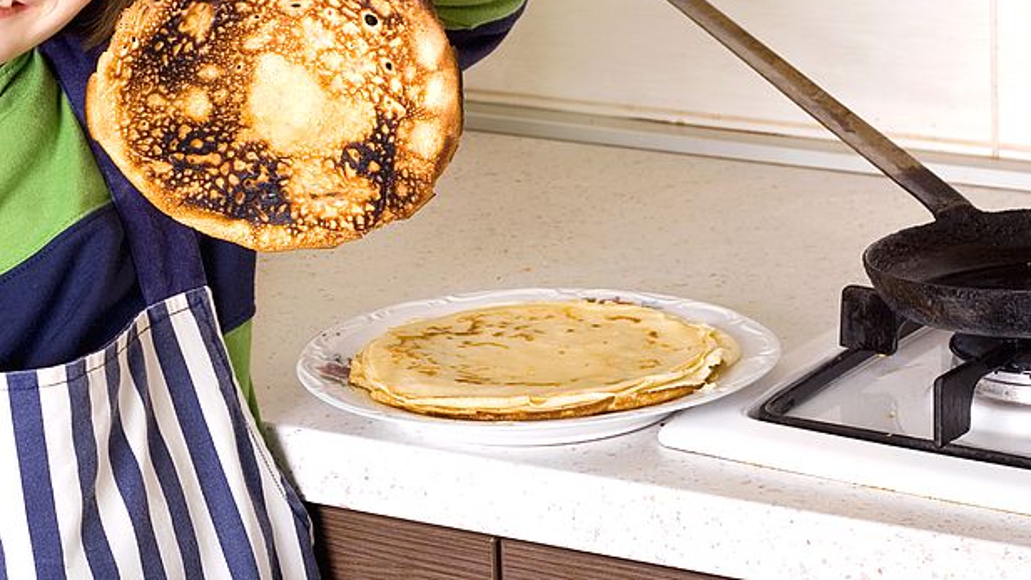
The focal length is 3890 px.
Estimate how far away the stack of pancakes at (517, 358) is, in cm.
202.9
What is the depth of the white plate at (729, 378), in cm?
202.9
